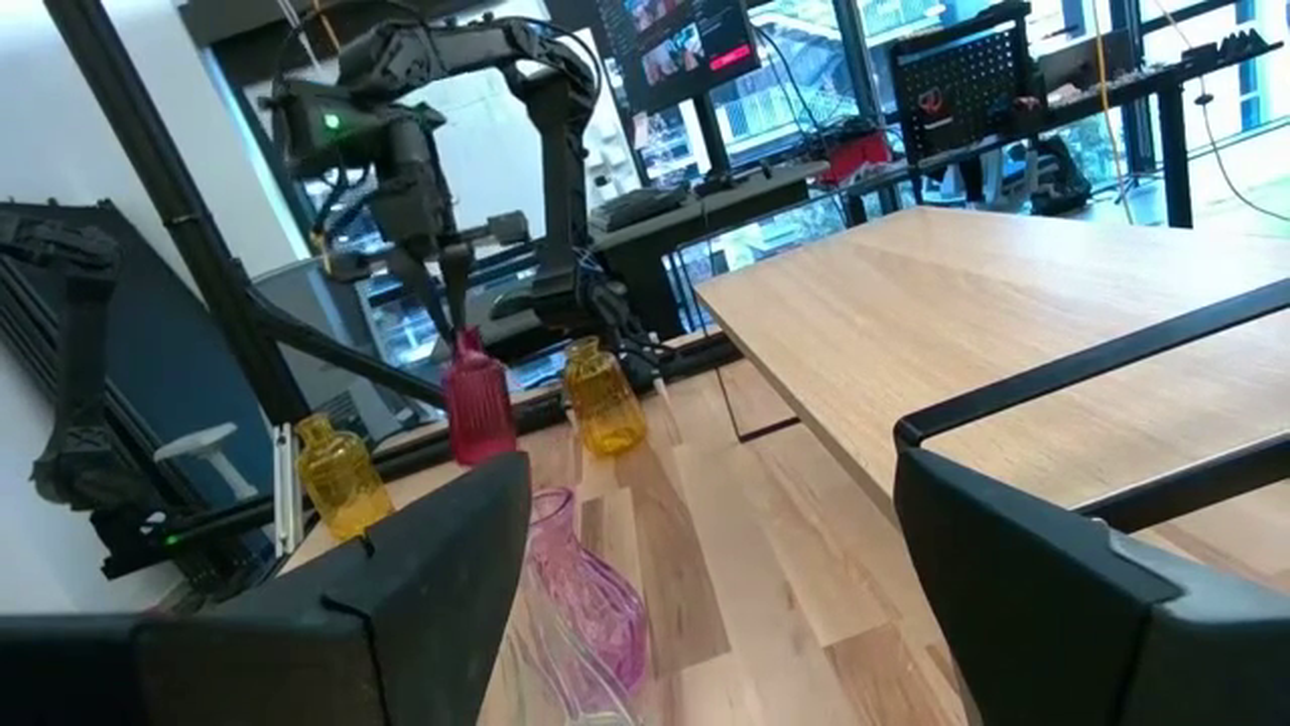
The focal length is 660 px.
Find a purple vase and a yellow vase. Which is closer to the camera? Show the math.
Purple vase: pixel (593, 595), depth ≈ 43.0 cm
Yellow vase: pixel (333, 464), depth ≈ 62.1 cm
Comparison: 43.0 < 62.1
Closer to the camera: purple vase
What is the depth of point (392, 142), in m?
0.553
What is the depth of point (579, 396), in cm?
62.8
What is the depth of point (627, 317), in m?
0.787
